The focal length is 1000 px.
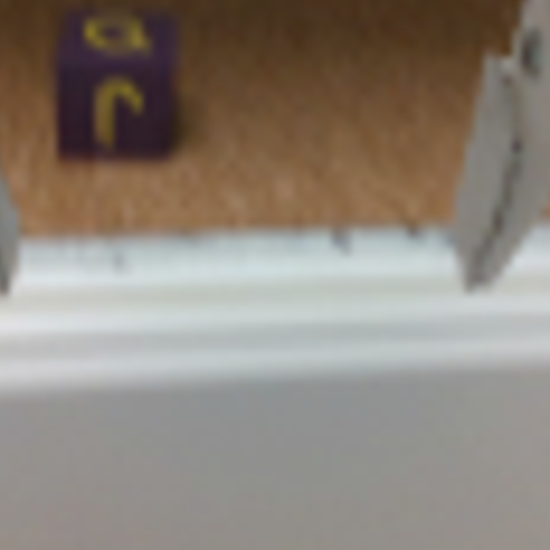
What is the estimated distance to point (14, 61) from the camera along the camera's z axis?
1.062 feet

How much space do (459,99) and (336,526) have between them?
149 millimetres

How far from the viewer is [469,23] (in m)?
0.367

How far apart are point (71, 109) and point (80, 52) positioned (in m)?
0.017

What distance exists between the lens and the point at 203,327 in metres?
0.272

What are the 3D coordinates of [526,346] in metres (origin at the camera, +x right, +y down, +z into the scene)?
(0.073, 0.021, 0.292)

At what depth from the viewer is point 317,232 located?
28.6 centimetres

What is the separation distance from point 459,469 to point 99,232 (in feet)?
0.458

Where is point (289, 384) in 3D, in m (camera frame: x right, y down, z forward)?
(0.004, 0.031, 0.283)

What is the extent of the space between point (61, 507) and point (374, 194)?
13.1 centimetres

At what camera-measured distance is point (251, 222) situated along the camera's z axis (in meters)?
0.285

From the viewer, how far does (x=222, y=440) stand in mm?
292

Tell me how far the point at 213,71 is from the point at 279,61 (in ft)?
0.079

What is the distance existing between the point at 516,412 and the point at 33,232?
15.4 centimetres

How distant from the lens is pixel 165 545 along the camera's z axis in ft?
1.058

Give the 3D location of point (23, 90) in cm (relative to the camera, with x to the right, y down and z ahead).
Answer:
(-8.0, -5.9, 31.4)

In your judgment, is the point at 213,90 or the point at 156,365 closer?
the point at 156,365

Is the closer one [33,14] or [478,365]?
[478,365]

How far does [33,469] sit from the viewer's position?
28.3 centimetres

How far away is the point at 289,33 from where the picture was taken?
349 mm
